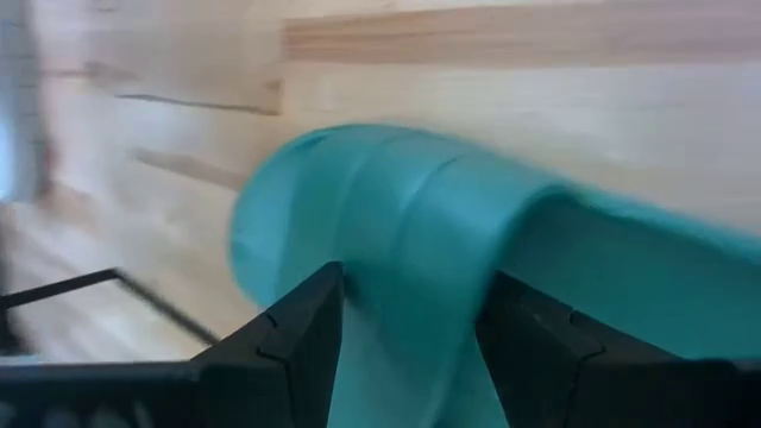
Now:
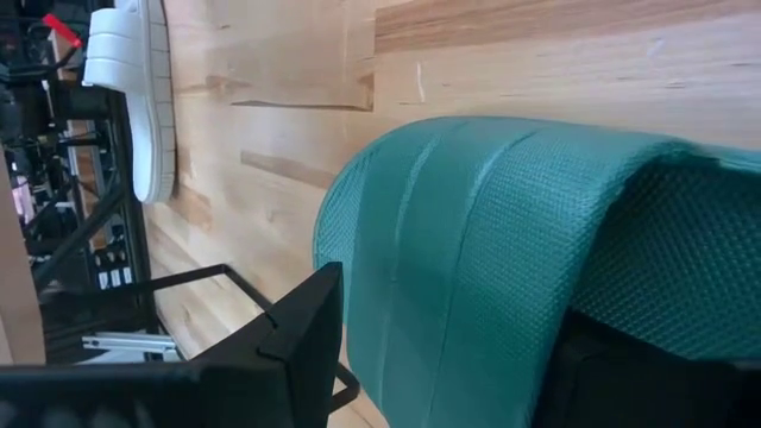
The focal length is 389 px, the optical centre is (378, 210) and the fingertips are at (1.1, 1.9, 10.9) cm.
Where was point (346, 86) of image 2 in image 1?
[251, 89]
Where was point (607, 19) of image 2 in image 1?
[497, 56]
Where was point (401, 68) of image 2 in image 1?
[311, 77]
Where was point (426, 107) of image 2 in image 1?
[334, 115]
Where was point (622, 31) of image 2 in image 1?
[510, 67]
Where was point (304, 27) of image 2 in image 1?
[206, 25]
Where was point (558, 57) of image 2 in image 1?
[456, 83]
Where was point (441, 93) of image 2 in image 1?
[349, 104]
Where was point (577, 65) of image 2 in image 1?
[472, 91]
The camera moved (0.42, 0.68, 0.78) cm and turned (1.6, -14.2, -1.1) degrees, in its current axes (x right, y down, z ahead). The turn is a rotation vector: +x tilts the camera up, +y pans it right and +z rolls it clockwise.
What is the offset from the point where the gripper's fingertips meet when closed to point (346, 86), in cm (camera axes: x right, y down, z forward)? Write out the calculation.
In image 1: (251, 89)
Lens distortion: small
Corrected for the turn = (251, 89) rotated by (-1.6, 14.2, 1.1) degrees = (354, 105)
Disparity in y = 105 - 86 = 19 px
Pixels from centre = 105 - 210 = -105 px
Depth = (focal length × move down - pixels from centre × move ahead) / disparity = (389 × 0.68 - (-105) × 0.78) / 19 = (264.52 - (-81.9)) / 19 = 346.42 / 19 = 18.2 cm
Right of the camera = (x - centre x) × depth / focal length = (346 - 378) × 18.2 / 389 = -1.5 cm
Down from the camera = (y - centre y) × depth / focal length = (86 - 210) × 18.2 / 389 = -5.8 cm
Offset = (right, down, depth) - fingertips = (-1.5, -5.8, 18.2) - (1.1, 1.9, 10.9) = (-2.6, -7.7, 7.3) cm
Is that point where the fingertips would close? no
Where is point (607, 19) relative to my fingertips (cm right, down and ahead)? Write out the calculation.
In image 1: (497, 56)
Lens distortion: small
Corrected for the turn = (497, 56) rotated by (-1.6, 14.2, 1.1) degrees = (615, 55)
Disparity in y = 55 - 19 = 36 px
Pixels from centre = 55 - 210 = -155 px
Depth = (focal length × move down - pixels from centre × move ahead) / disparity = (389 × 0.68 - (-155) × 0.78) / 36 = (264.52 - (-120.9)) / 36 = 385.42 / 36 = 10.7 cm
Right of the camera = (x - centre x) × depth / focal length = (607 - 378) × 10.7 / 389 = 6.3 cm
Down from the camera = (y - centre y) × depth / focal length = (19 - 210) × 10.7 / 389 = -5.3 cm
Offset = (right, down, depth) - fingertips = (6.3, -5.3, 10.7) - (1.1, 1.9, 10.9) = (5.2, -7.2, -0.2) cm
Is that point where the fingertips would close? no
